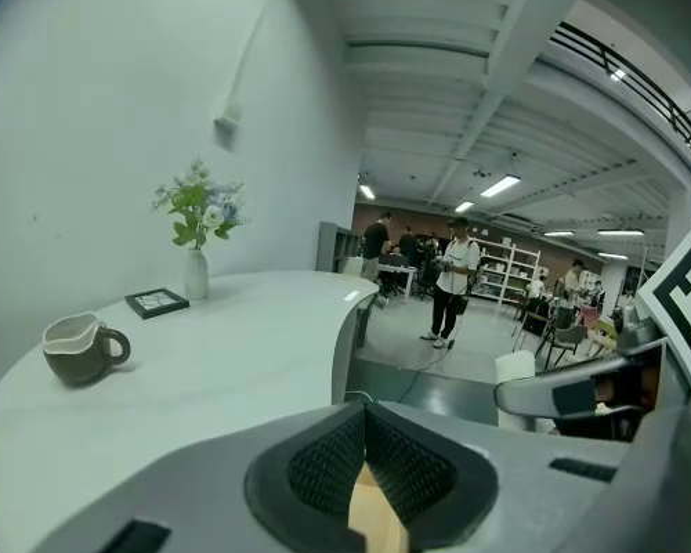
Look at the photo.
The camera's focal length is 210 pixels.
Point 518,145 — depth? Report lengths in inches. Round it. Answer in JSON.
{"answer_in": 80}
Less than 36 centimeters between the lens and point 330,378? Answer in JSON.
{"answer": true}
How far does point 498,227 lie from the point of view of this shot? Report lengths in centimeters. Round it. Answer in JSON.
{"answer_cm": 455}
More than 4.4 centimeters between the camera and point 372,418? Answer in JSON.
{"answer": true}
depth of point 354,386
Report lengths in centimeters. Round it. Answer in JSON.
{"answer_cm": 125}
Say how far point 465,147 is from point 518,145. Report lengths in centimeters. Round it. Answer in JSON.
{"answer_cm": 74}
